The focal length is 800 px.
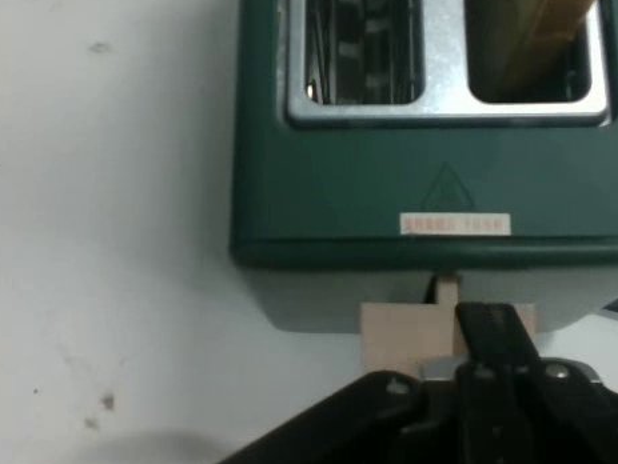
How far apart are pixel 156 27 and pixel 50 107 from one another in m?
0.068

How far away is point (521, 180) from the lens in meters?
0.223

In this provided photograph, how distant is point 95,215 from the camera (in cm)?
40.0

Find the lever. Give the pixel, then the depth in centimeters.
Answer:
(394, 336), 22.9 centimeters

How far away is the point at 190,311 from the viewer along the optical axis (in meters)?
0.385

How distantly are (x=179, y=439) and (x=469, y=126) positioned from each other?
0.707 feet

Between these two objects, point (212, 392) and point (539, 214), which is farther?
point (212, 392)

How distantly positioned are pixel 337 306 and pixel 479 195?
8.6 centimetres

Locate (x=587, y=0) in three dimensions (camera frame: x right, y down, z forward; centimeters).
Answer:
(7.6, -6.4, 21.7)

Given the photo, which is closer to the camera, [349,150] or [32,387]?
[349,150]

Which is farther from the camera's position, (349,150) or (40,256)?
(40,256)

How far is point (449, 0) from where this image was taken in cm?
23.8

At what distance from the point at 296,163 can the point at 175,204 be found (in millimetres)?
180

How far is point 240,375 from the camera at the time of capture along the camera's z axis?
1.232 feet

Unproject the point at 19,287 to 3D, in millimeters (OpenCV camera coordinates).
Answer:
(-136, 26, 394)

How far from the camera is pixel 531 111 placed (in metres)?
0.227

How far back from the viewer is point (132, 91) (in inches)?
16.36

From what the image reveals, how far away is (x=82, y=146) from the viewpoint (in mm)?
410
